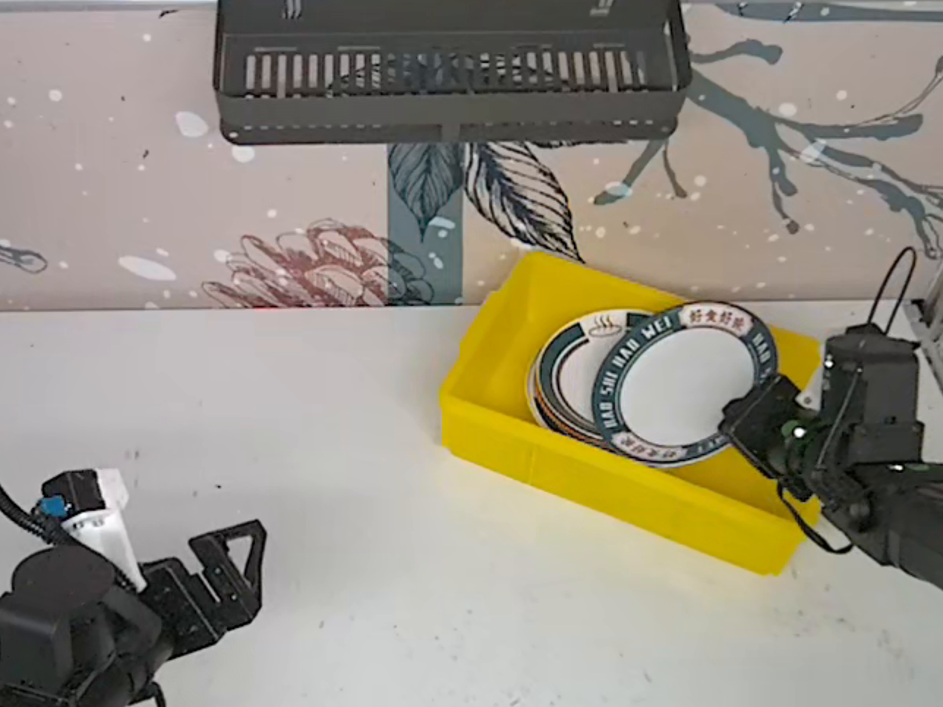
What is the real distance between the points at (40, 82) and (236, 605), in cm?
62.6
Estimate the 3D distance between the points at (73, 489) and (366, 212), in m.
0.597
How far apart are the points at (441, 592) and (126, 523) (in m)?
0.370
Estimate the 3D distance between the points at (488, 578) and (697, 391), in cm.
27.8
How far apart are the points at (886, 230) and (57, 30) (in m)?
0.928
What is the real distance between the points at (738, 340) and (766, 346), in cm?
3.4
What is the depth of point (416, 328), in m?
1.282
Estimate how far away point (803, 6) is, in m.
1.020
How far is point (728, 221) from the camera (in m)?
1.215
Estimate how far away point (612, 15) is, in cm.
96.9
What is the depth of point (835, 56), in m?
1.052
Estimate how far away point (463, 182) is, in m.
1.171
